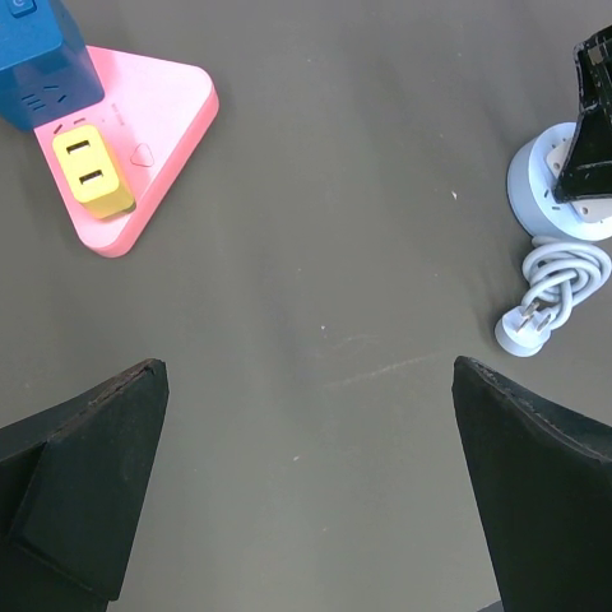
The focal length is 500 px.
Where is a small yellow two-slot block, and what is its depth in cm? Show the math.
Pixel: (92, 172)
Edges: (71, 130), (113, 214)
Size in pixels = √((113 − 71)² + (214 − 130)²) = 94 px
Physical size ≈ 5.0 cm
Depth = focal length × physical size / size in pixels = 500 × 5.0 / 94 = 26.6 cm
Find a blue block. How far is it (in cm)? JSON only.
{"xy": [15, 51], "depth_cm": 25.5}
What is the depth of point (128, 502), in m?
0.118
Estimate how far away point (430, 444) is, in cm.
36.4
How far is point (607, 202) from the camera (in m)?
0.375
